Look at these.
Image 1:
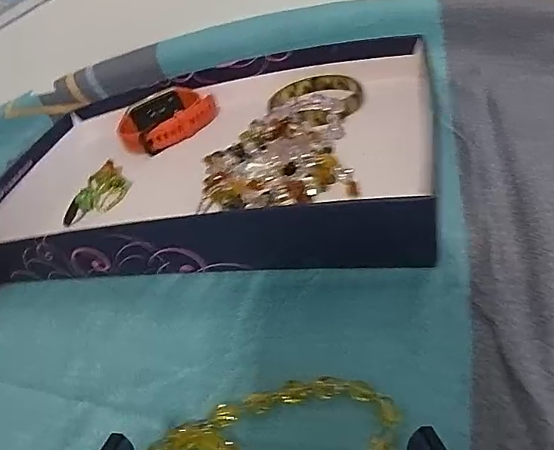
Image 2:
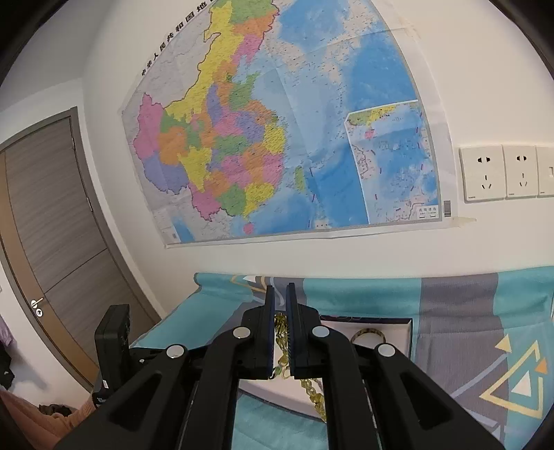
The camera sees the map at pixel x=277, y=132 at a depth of 0.348 m.
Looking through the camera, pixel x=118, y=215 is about 1.050 m away.
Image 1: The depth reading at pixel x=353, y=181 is 0.211 m.
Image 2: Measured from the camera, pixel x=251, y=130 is 0.370 m away.
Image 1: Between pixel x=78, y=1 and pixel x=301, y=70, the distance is 0.273 m.
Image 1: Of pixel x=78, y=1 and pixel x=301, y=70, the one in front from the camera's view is pixel x=301, y=70.
